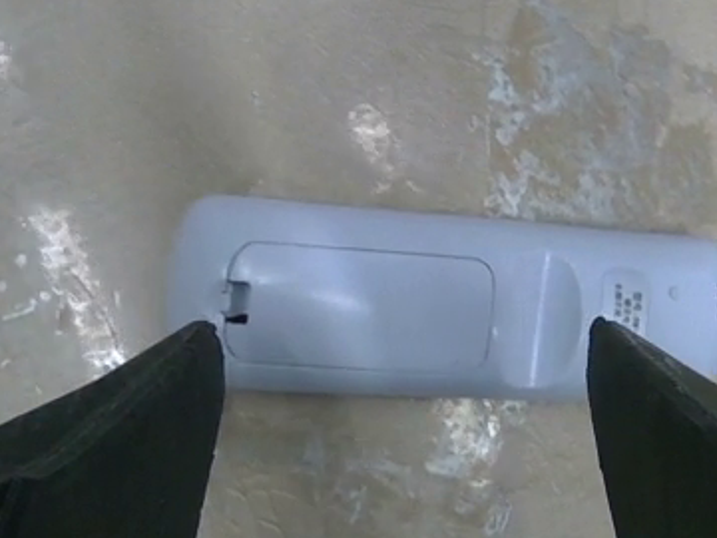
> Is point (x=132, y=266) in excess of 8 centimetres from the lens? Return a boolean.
true
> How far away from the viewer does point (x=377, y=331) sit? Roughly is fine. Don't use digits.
eighteen centimetres
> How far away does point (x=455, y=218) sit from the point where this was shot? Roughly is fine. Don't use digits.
nineteen centimetres
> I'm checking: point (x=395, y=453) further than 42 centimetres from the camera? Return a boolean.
false
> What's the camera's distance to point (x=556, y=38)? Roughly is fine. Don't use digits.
twenty centimetres
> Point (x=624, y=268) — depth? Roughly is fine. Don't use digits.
nineteen centimetres
